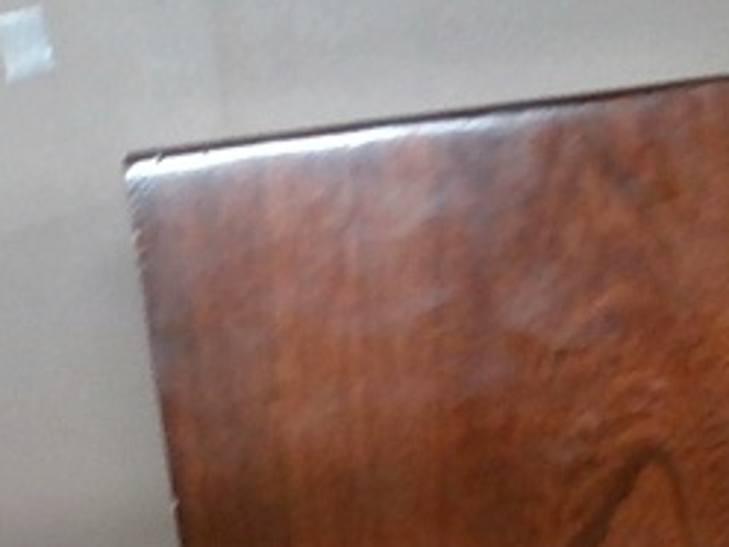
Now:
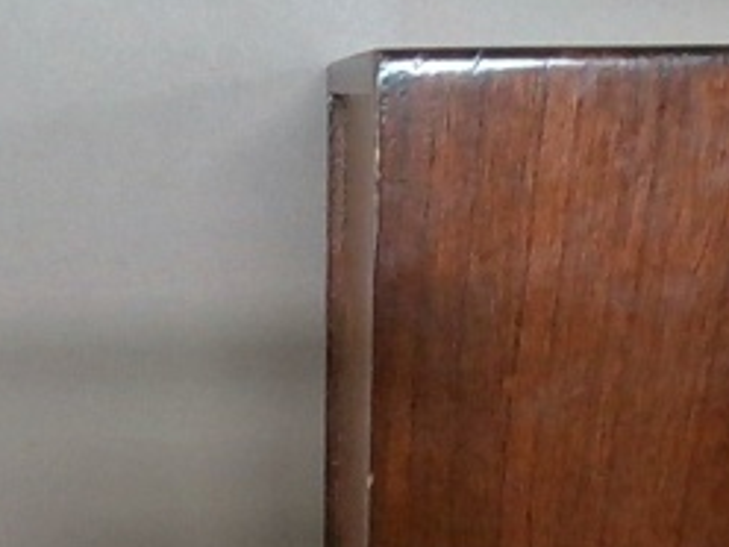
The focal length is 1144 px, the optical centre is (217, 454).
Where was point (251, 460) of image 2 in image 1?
[151, 533]
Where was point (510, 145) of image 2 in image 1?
[239, 216]
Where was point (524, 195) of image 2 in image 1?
[258, 253]
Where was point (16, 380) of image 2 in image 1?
out of view
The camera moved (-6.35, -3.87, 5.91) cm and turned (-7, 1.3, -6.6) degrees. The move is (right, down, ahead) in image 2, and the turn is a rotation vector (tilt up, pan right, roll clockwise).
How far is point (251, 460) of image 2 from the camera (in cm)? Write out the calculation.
Same point in image 1: (151, 533)
Lens distortion: small
With the camera's turn undone = (151, 533) rotated by (7, -1.3, 6.6) degrees = (124, 384)
Disparity in x = 124 - 251 = -127 px
Pixels from centre = 124 - 217 = -93 px
Depth = (focal length · move right - pixels from centre · move ahead) / disparity = (1144 · (-6.35) - (-93) · 5.91) / (-127) = (-7264.4 - (-549.63)) / (-127) = -6714.77 / (-127) = 52.9 cm
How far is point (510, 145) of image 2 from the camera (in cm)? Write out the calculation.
Same point in image 1: (239, 216)
Lens distortion: small
With the camera's turn undone = (239, 216) rotated by (7, -1.3, 6.6) degrees = (250, 69)
Disparity in x = 250 - 510 = -260 px
Pixels from centre = 250 - 217 = 33 px
Depth = (focal length · move right - pixels from centre · move ahead) / disparity = (1144 · (-6.35) - 33 · 5.91) / (-260) = (-7264.4 - 195.03) / (-260) = -7459.43 / (-260) = 28.7 cm
